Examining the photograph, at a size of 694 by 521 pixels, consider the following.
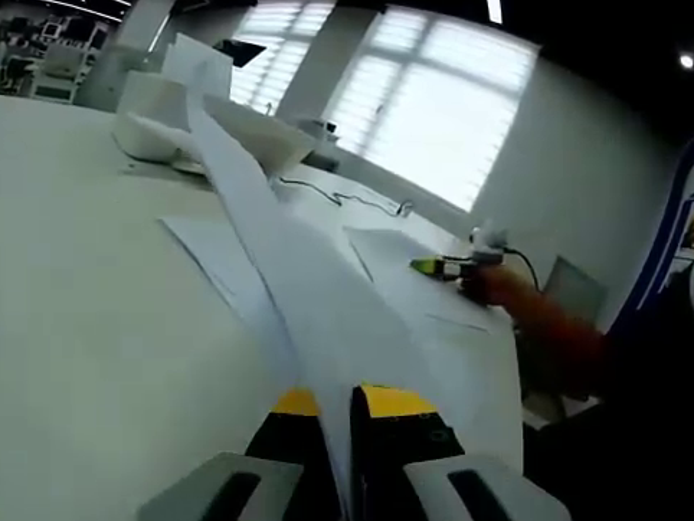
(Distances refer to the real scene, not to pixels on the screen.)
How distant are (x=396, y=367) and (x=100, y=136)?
0.66 m

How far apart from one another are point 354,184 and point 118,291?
1721mm

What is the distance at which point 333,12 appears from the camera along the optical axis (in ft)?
8.75

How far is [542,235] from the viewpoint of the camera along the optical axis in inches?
82.11

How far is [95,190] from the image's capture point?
0.26m

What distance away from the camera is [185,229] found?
0.30 meters

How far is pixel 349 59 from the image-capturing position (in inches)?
104.36

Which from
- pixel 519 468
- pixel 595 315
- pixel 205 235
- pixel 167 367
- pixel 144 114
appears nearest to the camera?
pixel 167 367

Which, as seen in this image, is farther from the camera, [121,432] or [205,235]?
[205,235]

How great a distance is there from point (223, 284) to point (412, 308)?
0.25 metres

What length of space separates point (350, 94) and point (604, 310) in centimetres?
285.7

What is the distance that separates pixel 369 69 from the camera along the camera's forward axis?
2.60 metres

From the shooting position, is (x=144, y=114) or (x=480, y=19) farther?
(x=480, y=19)

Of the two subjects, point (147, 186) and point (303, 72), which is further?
point (303, 72)

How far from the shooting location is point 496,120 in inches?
85.16

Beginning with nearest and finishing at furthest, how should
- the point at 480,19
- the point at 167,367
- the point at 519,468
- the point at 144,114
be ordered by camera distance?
the point at 167,367
the point at 519,468
the point at 144,114
the point at 480,19

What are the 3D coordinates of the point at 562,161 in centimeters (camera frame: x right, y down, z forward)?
(177.8, -78.2, 194.0)

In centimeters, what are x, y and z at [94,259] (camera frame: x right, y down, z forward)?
(-19.5, 0.3, 17.4)

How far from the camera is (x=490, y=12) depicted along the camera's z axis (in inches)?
63.39

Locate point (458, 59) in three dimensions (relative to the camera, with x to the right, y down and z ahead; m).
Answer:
(1.041, -1.841, 2.219)

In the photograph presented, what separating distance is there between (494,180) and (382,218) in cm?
166.8

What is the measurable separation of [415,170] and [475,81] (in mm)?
1033

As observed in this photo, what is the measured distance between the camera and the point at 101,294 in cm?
15.4
